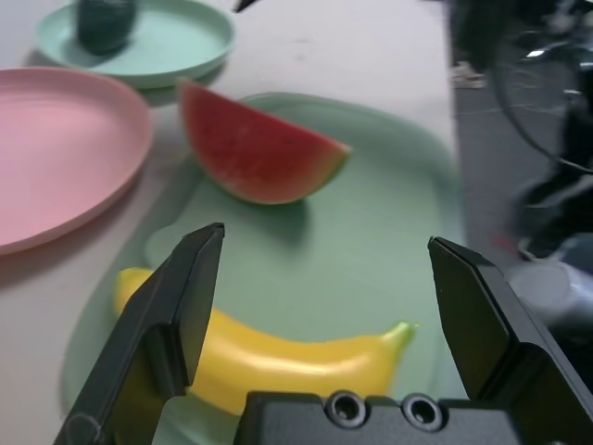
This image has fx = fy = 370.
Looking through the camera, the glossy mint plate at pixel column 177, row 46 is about 39 centimetres away.
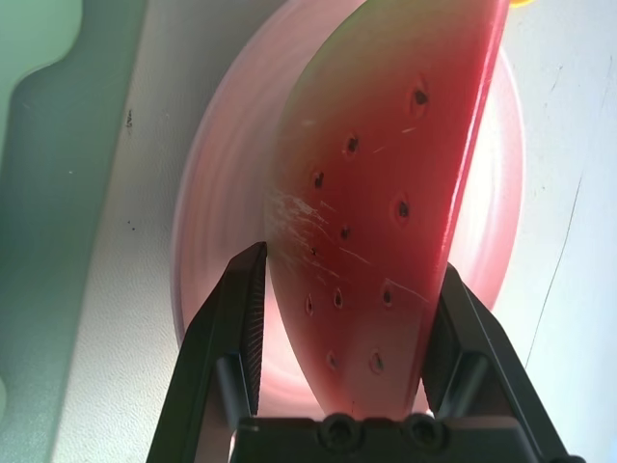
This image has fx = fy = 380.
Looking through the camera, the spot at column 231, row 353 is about 9 centimetres away.
